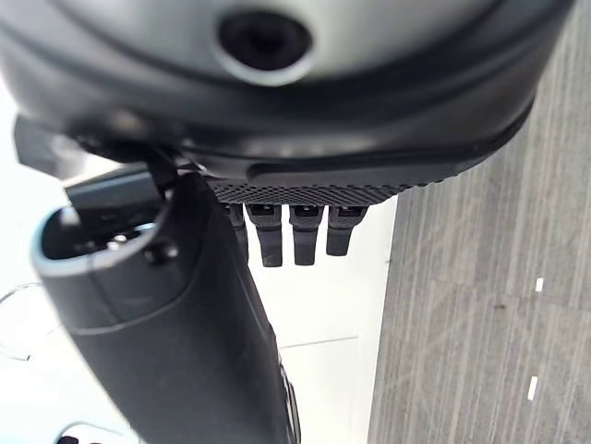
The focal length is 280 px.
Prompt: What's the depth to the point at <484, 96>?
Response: 5.1 cm or so.

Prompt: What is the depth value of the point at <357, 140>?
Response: It's roughly 5.7 cm from the lens.

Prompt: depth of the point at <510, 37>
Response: Close to 4.3 cm.

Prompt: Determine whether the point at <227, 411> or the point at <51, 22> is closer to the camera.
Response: The point at <51, 22>, I think.

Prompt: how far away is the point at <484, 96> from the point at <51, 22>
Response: Roughly 7.0 cm in a straight line.

